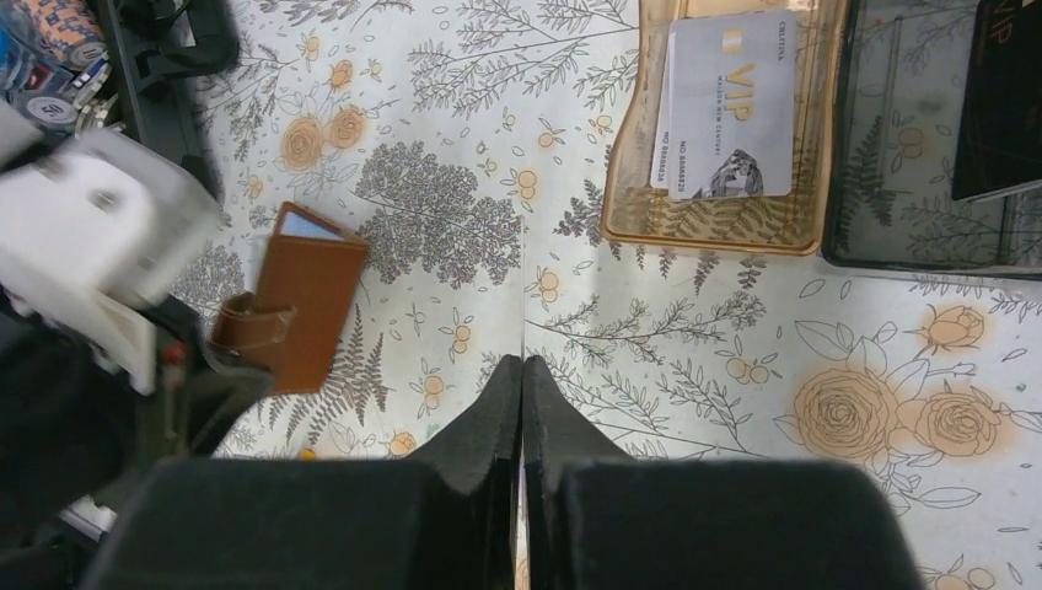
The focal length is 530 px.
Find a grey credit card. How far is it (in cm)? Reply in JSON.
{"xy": [732, 60], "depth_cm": 25.1}
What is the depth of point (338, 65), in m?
0.362
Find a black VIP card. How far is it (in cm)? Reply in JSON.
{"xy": [1000, 132], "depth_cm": 19.8}
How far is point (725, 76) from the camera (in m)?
0.252
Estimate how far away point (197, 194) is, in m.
0.164
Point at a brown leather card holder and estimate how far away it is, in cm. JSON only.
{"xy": [280, 322], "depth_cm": 29.6}
